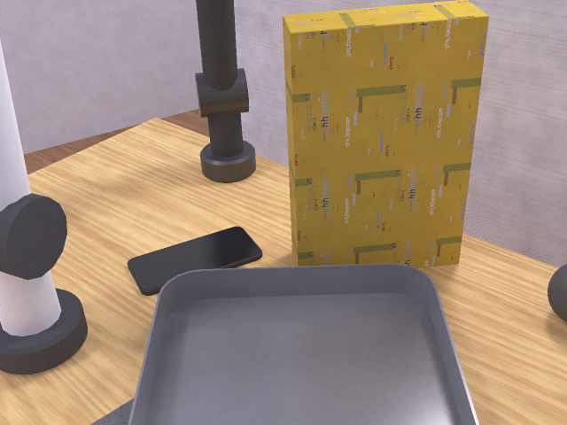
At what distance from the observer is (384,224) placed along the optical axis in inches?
29.43

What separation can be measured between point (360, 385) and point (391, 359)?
0.154 ft

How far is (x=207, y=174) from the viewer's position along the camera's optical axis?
97.3 centimetres

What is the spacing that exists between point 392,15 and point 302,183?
0.615ft

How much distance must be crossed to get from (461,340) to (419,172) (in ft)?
0.580

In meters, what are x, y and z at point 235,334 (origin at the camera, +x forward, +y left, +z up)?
(0.699, 0.050, -0.126)

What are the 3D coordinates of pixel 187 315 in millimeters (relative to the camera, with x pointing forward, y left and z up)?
(726, 103, -111)

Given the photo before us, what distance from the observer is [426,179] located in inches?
28.47

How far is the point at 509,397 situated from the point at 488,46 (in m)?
0.488

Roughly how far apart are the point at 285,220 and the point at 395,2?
358 mm

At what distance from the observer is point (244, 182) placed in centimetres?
97.0

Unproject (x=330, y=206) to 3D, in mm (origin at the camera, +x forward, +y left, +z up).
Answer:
(727, -51, 6)

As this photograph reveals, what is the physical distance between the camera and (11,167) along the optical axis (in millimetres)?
585

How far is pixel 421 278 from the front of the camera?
716mm

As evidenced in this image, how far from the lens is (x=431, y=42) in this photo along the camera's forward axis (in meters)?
0.643

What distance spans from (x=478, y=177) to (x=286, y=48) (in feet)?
1.520

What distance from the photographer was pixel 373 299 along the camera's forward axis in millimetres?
737

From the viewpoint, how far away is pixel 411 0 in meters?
0.955
